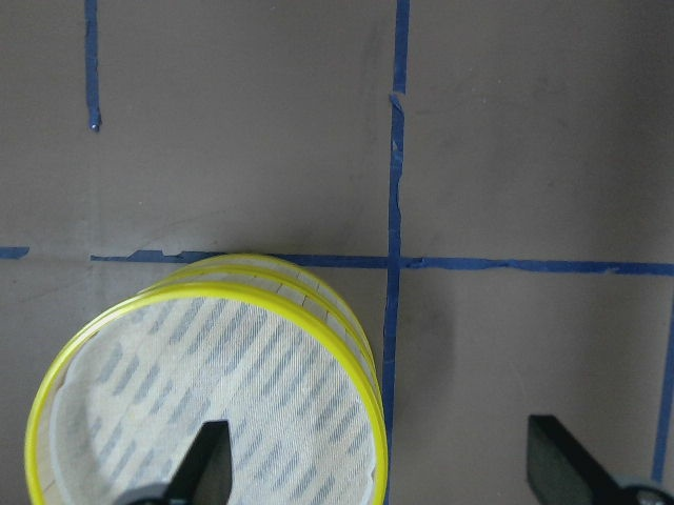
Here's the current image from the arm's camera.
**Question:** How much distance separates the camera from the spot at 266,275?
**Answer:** About 32.7 cm.

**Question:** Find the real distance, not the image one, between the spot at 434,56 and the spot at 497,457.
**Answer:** About 33.7 cm.

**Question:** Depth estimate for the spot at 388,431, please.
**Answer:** About 41.9 cm.

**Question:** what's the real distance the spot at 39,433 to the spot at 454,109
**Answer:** About 36.7 cm.

